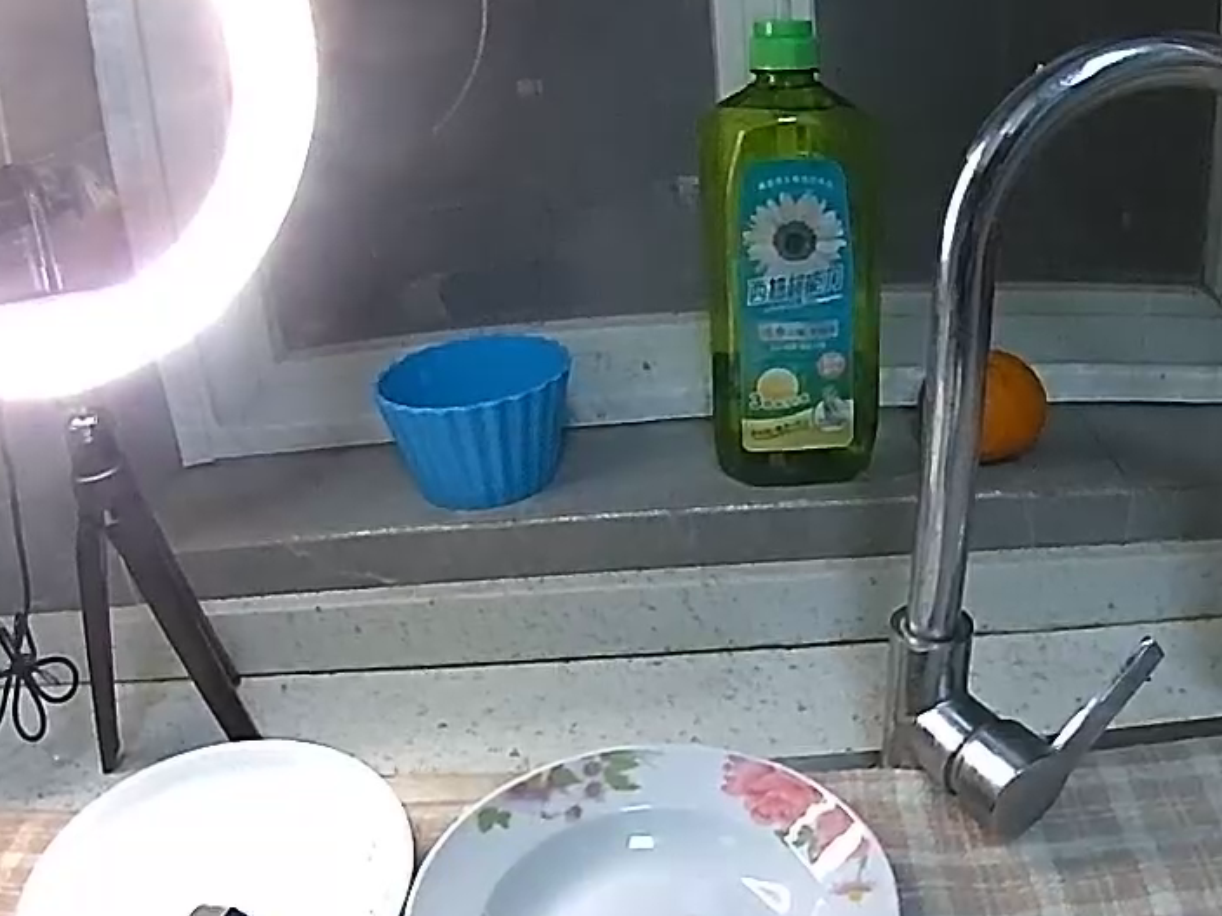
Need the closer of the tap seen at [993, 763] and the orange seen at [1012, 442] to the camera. The tap.
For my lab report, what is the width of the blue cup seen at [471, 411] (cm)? 9.6cm.
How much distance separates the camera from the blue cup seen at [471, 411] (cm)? 54.1cm.
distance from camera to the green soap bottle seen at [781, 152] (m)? 0.482m.
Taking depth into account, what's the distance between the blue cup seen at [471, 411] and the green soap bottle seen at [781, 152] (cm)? 20.5cm.
